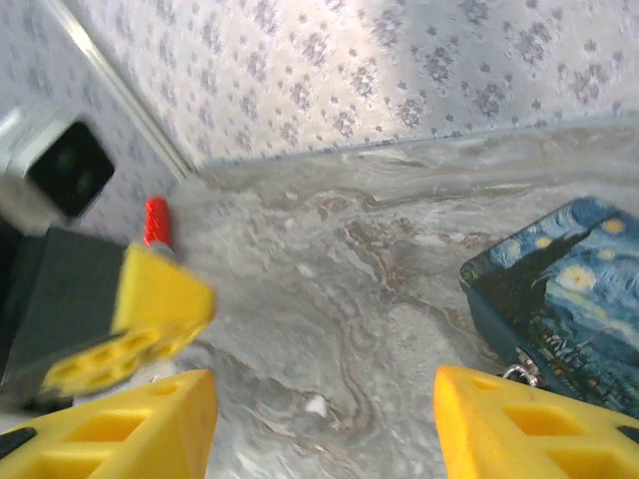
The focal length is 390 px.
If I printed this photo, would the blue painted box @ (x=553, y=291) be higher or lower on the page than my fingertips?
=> higher
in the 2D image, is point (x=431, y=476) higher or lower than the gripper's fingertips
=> lower
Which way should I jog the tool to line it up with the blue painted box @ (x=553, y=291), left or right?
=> right
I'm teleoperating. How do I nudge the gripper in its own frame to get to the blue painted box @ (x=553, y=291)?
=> right 6.3 inches; down 2.9 inches; forward 6.2 inches
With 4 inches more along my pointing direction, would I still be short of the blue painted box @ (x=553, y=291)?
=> yes
